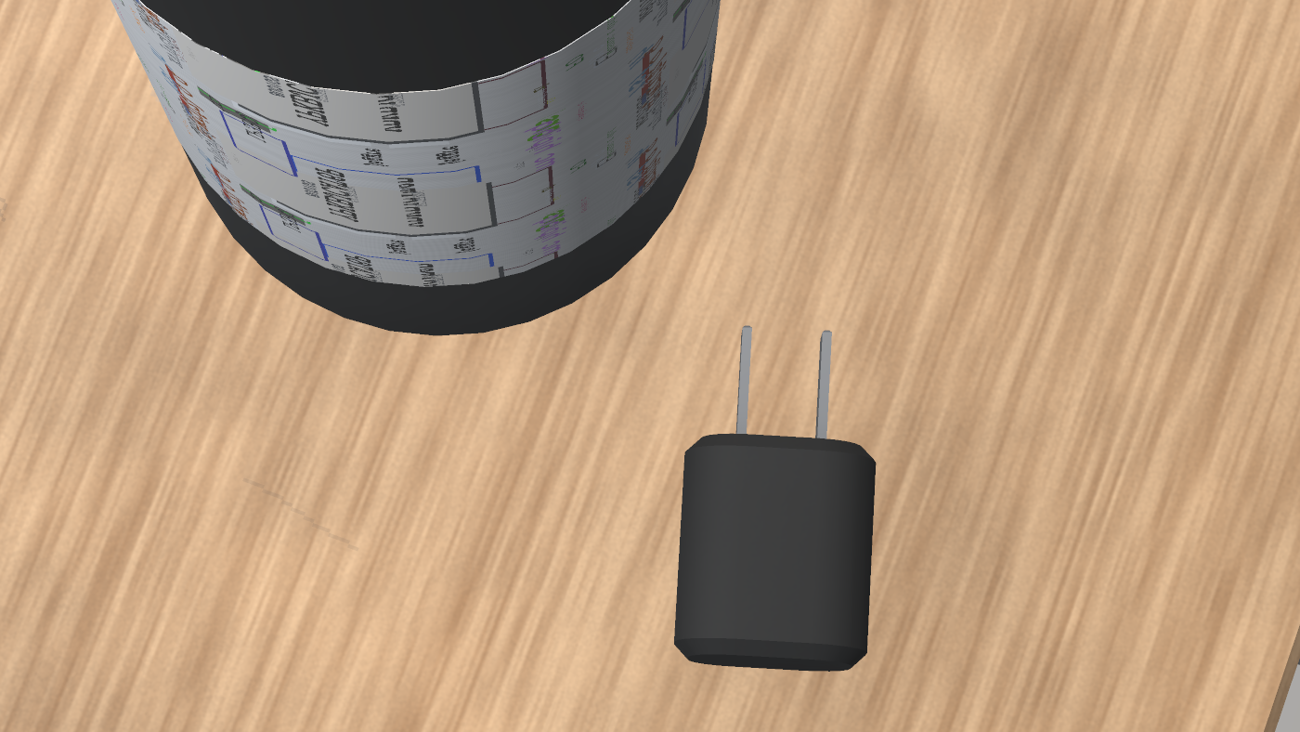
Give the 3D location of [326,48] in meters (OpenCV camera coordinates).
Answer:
(-0.037, -0.037, 0.421)

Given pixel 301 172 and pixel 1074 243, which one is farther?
pixel 1074 243

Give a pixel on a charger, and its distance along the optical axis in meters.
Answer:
(775,543), 0.564 meters

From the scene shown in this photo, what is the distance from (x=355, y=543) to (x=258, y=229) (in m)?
0.060

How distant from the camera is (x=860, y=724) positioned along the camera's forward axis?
0.581m

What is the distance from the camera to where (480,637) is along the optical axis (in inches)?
22.95

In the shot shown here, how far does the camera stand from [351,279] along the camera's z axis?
21.90 inches

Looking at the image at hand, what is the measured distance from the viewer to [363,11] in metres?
0.404

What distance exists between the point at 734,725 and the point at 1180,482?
3.24 inches

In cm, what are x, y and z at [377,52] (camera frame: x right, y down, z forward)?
(-3.2, -3.6, 42.1)

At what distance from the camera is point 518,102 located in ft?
1.494

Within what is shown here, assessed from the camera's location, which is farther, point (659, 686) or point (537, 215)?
point (659, 686)

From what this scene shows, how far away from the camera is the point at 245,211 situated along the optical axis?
54.4 centimetres

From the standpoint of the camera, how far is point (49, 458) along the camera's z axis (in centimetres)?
58.7

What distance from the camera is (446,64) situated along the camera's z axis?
1.408ft

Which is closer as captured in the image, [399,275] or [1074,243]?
[399,275]

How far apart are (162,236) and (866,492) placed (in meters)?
0.123

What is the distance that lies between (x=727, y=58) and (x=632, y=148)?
8.6 cm
